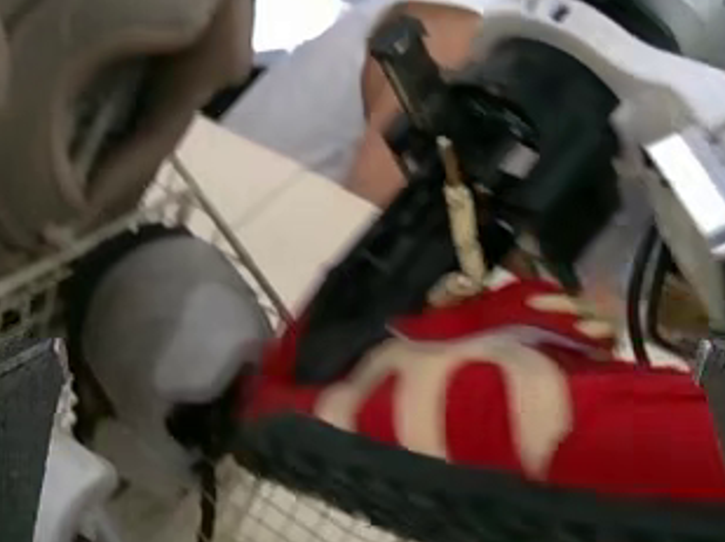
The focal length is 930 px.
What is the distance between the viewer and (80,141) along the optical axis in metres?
0.270

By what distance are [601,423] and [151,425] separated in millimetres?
141

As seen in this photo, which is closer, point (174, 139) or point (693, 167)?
point (693, 167)

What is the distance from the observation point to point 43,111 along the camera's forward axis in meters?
0.241

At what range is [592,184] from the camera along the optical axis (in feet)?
0.811

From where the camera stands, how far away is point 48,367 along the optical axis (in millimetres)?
91

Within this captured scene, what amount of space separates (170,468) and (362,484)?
8.3 centimetres

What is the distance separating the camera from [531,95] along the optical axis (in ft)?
0.801

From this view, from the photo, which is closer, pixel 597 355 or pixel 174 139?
pixel 597 355

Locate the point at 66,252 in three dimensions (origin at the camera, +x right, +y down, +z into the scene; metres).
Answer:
(-0.092, -0.006, 0.280)

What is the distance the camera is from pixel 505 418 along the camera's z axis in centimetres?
20.7

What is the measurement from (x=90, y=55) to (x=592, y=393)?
0.151 meters

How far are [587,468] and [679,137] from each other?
8.1cm

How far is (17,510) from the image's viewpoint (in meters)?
0.084

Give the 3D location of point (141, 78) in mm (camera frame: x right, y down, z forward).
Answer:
(-66, -57, 273)

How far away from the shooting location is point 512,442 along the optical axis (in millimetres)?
204

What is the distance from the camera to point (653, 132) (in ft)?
0.763

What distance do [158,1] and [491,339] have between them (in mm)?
120

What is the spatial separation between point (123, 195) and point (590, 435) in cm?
16.5

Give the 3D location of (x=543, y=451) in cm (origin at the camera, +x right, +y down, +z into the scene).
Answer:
(3.9, 3.9, 20.0)
